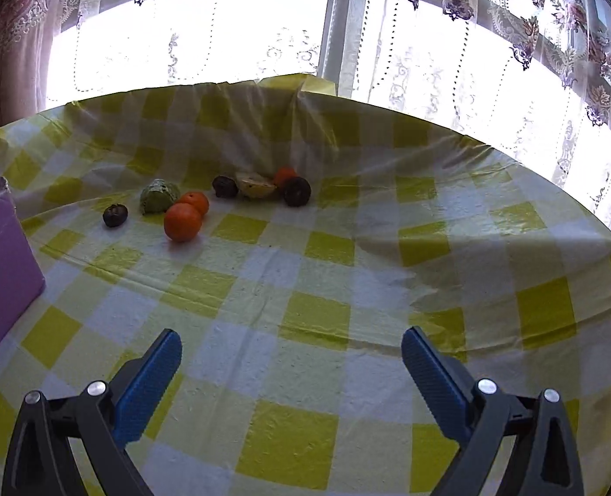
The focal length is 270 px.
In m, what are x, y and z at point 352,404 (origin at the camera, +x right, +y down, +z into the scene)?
(0.035, 0.111, 0.166)

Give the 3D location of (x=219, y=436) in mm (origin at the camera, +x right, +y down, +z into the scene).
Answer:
(-53, 119, 134)

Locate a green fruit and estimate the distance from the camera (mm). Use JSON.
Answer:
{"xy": [158, 196], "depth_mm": 319}

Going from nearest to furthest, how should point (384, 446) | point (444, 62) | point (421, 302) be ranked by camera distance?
point (384, 446) → point (421, 302) → point (444, 62)

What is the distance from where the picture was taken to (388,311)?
0.245 m

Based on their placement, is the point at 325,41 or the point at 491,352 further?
the point at 325,41

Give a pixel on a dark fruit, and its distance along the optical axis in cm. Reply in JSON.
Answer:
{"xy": [115, 215], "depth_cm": 28.5}

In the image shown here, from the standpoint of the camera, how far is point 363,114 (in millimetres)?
375

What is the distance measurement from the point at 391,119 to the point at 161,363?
0.422 m

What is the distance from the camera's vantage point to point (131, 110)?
14.24 inches

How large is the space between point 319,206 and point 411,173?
149mm

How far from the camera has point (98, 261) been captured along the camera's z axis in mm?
238

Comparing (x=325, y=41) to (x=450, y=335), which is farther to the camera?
(x=325, y=41)

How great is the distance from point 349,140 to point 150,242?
12.61 inches

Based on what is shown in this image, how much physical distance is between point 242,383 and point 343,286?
140 millimetres

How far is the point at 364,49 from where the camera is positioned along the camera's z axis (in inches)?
14.82

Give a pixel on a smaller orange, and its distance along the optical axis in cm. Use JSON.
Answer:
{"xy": [195, 201], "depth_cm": 31.1}

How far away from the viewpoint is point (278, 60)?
450 mm

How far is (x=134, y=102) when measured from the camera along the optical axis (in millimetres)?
357

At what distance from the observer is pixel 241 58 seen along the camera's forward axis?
16.54 inches

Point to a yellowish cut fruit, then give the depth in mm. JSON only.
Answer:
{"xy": [255, 185], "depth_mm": 359}
